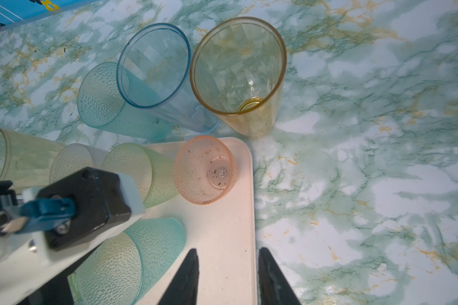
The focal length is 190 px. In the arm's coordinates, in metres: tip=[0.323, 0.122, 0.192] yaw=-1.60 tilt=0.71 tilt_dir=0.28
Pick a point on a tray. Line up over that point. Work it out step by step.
Tray: at (221, 223)
Going straight down, the gripper lands at: (258, 215)
Offset right in the image ≈ -0.054 m
Offset up in the image ≈ -0.010 m
Image right, in the arm's axes = (cos(yaw), sin(yaw)) = (cos(-1.60), sin(-1.60)) = (-0.029, -1.000)
Image up, in the arm's axes = (-sin(yaw), cos(yaw)) = (1.000, -0.029)
Move = offset right × image right + offset up × image up = -0.054 × (-0.029, -1.000) + (-0.010) × (1.000, -0.029) = (-0.008, 0.054) m
Target = tip + move = (0.323, 0.122) + (-0.008, 0.054) = (0.315, 0.176) m
Length of the move = √((-0.008)² + 0.054²) = 0.055 m
Lined up before the move (within 0.02 m)? 0.055 ≥ 0.02, so no
